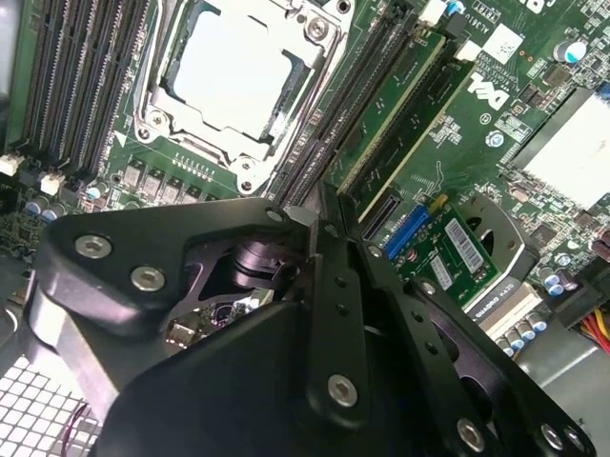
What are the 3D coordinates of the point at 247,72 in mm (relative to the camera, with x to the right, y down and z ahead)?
(-24, -66, 162)

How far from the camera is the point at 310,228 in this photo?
0.129 meters

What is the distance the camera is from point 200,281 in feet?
0.319

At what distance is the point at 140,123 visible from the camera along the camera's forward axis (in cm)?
18.1

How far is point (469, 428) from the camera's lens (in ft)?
0.220

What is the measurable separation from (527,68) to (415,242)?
0.092 m

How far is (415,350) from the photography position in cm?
8.2

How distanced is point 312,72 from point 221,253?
101mm

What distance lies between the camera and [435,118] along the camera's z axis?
0.480 ft

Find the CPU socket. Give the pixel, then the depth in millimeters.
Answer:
(229, 77), 163 millimeters

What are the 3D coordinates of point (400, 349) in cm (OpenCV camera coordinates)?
(2.2, 2.8, 8.5)

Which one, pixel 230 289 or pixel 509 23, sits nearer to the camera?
pixel 230 289

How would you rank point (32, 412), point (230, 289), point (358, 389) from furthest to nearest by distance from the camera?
point (32, 412) > point (230, 289) > point (358, 389)

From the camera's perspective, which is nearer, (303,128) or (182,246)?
(182,246)

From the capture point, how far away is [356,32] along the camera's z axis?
6.23 inches

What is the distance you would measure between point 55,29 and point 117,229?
0.137 m

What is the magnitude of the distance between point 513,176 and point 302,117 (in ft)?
0.361

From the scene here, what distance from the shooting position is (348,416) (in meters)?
0.060
